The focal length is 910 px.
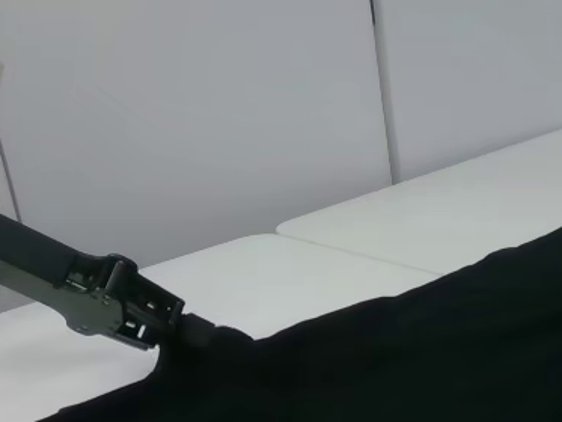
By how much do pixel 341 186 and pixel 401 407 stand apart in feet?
1.765

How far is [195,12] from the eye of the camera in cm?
90.2

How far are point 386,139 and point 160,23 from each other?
11.15 inches

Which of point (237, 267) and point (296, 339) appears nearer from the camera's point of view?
point (296, 339)

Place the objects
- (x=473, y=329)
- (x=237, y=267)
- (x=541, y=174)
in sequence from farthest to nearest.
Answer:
1. (x=541, y=174)
2. (x=237, y=267)
3. (x=473, y=329)

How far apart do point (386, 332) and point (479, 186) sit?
0.387 meters

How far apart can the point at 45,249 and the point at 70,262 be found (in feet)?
0.053

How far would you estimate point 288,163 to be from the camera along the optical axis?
972 mm

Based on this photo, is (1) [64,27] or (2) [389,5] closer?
(1) [64,27]

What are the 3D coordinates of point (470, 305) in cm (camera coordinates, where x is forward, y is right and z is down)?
(60.8, 12.6, 6.3)

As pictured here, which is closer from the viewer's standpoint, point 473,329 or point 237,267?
point 473,329

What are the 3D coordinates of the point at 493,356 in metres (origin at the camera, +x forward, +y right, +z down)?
(0.527, 0.123, 0.084)

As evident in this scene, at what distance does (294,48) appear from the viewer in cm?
95.1

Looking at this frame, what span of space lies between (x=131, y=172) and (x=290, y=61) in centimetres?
20.0

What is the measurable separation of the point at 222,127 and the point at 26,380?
395mm

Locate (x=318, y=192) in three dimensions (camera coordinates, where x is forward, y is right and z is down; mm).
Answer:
(994, 41, -20)

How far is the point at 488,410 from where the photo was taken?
46.5 cm

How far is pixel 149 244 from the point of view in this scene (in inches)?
36.59

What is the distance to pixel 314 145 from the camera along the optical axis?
3.218 ft

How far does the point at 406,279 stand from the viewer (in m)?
0.686

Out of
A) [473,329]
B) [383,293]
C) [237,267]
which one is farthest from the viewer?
[237,267]

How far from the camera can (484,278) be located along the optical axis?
655 millimetres

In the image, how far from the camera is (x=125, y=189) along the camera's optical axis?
0.910m
